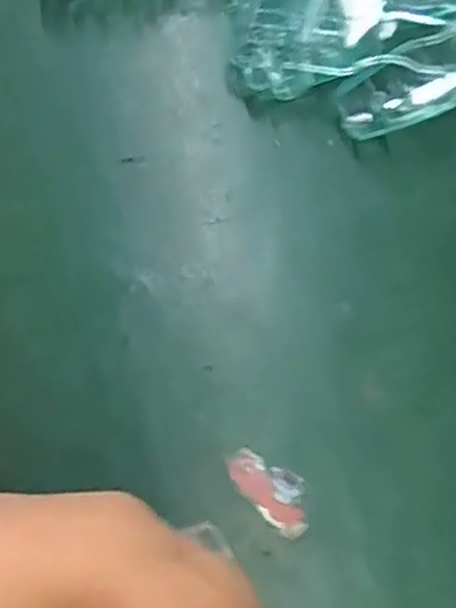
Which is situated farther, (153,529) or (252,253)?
(252,253)

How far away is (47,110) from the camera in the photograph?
0.347 meters

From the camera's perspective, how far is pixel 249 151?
341 millimetres

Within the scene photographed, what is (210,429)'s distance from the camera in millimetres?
289

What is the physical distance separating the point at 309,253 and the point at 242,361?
0.056m

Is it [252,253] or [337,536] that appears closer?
[337,536]

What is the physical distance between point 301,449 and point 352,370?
0.039 meters

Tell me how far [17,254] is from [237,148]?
11.1cm

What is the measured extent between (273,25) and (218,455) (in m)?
0.195

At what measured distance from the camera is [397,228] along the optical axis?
0.322m

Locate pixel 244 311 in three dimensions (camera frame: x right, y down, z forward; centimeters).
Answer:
(0.6, 0.3, 30.6)

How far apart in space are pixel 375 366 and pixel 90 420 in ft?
0.382

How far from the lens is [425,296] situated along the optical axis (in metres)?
0.315

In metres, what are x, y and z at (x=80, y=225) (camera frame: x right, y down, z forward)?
(-0.064, -0.034, 0.318)

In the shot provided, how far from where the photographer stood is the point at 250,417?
0.292m

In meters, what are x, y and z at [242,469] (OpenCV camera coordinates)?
(0.005, 0.063, 0.281)

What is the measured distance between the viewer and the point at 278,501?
277 mm

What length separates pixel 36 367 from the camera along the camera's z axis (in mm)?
292

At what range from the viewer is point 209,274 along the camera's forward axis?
0.312m

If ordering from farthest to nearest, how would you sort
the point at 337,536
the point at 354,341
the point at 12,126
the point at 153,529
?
the point at 12,126
the point at 354,341
the point at 337,536
the point at 153,529

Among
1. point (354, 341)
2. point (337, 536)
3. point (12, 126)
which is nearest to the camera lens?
point (337, 536)

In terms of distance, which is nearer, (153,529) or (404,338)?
(153,529)

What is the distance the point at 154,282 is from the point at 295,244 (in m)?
0.063
